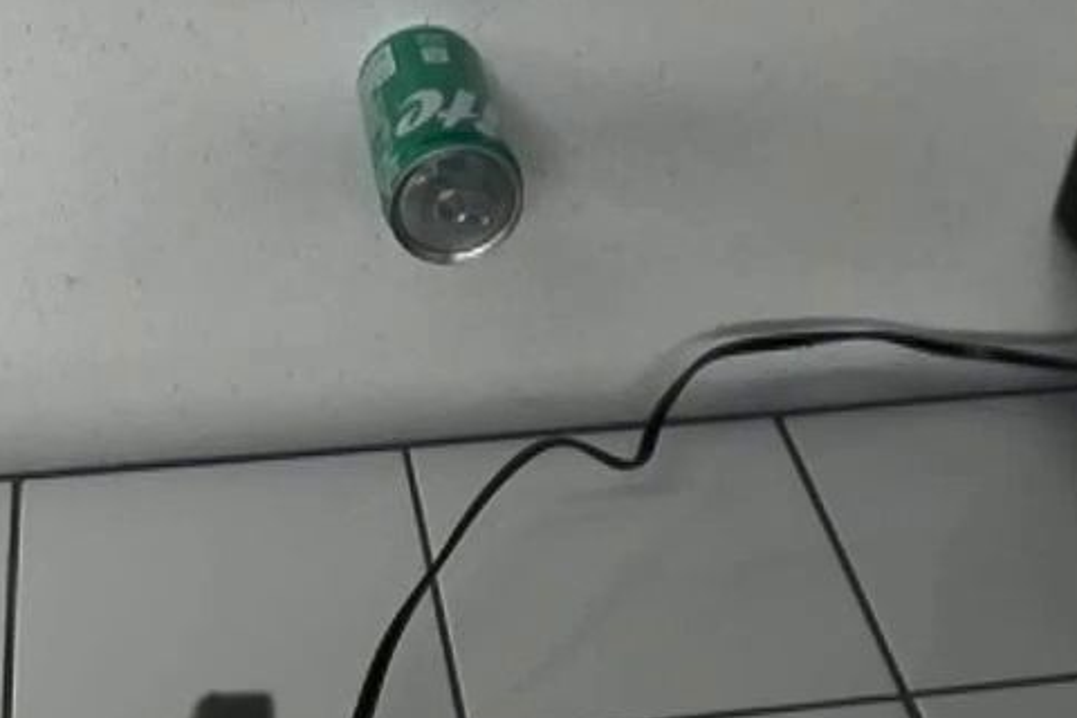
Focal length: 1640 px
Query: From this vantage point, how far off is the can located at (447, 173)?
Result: 25.0 inches
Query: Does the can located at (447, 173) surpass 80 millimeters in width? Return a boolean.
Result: false
